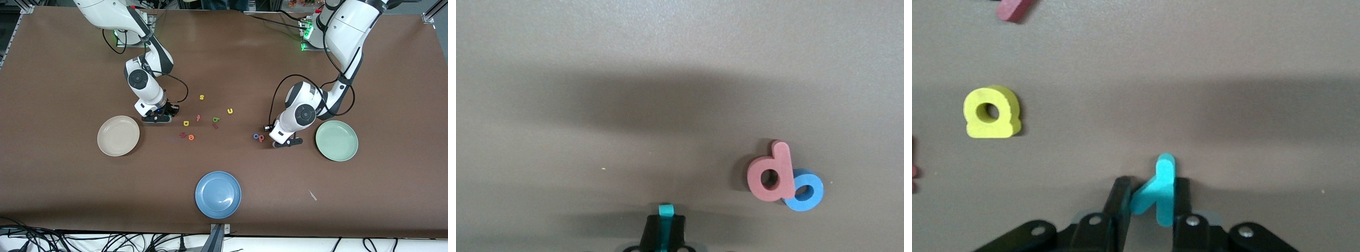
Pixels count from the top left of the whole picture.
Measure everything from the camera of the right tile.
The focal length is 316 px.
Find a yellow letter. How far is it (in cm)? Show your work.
Position in the image: (992, 112)
Endpoints: (964, 114), (1020, 110)
Size in the image = sqrt((1020 - 964)**2 + (114 - 110)**2) = 56 px
Actual size ~ 2.7 cm
Distance from the camera = focal length * actual size / size in the image = 316 * 2.7 / 56 = 15.2 cm
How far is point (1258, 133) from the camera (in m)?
0.150
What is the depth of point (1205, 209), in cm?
15.8
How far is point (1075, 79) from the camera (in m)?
0.153
